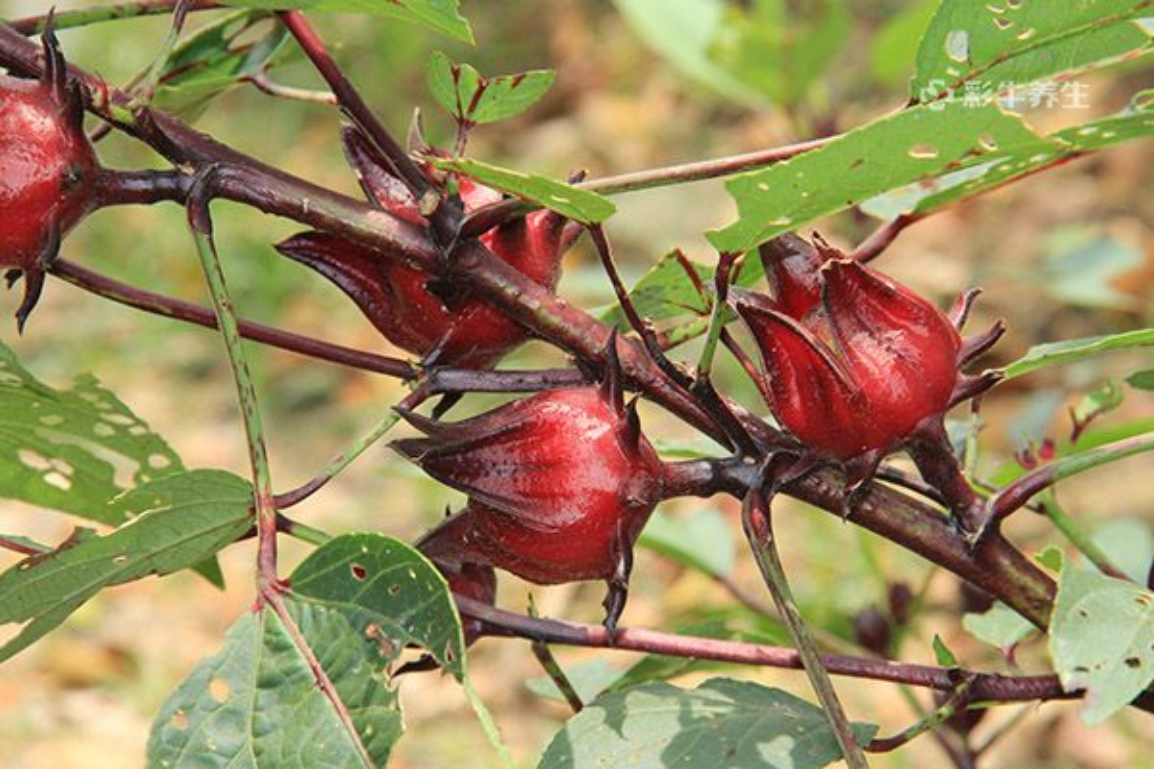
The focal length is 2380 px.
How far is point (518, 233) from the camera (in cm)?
40.6
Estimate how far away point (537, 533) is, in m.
0.388
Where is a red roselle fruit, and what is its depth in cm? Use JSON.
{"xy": [420, 291], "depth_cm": 40.0}
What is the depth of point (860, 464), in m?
0.393
